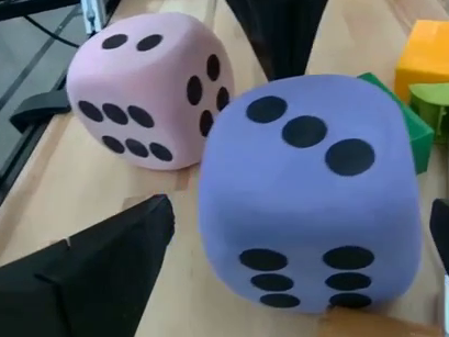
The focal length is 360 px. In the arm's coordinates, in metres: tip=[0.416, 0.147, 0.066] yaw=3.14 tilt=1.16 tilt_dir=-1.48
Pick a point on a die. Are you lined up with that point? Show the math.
Die: at (309, 213)
Going straight down, the gripper lands at: (303, 212)
Error right in the image ≈ 0.001 m
Error up in the image ≈ -0.003 m
Image right, in the arm's axes = (cos(yaw), sin(yaw)) = (cos(3.14), sin(3.14)) = (-1.000, 0.002)
Image up, in the arm's axes = (-sin(yaw), cos(yaw)) = (-0.002, -1.000)
Move = error right · image right + error up · image up = 0.001 · (-1.000, 0.002) + (-0.003) · (-0.002, -1.000) = (-0.001, 0.003) m
Target = tip + move = (0.416, 0.147) + (-0.001, 0.003) = (0.415, 0.150) m
Length of the move = √((-0.001)² + 0.003²) = 0.003 m
Lined up (within 0.02 m)? 0.003 < 0.02, so yes
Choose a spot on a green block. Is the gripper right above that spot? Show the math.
Green block: at (421, 133)
Going straight down, the gripper lands at: (303, 212)
Error right in the image ≈ 0.060 m
Error up in the image ≈ 0.075 m
Image right, in the arm's axes = (cos(yaw), sin(yaw)) = (cos(3.14), sin(3.14)) = (-1.000, 0.002)
Image up, in the arm's axes = (-sin(yaw), cos(yaw)) = (-0.002, -1.000)
Move = error right · image right + error up · image up = 0.060 · (-1.000, 0.002) + 0.075 · (-0.002, -1.000) = (-0.060, -0.075) m
Target = tip + move = (0.416, 0.147) + (-0.060, -0.075) = (0.356, 0.072) m
Length of the move = √((-0.060)² + (-0.075)²) = 0.096 m
Lined up (within 0.02 m)? 0.096 ≥ 0.02, so no
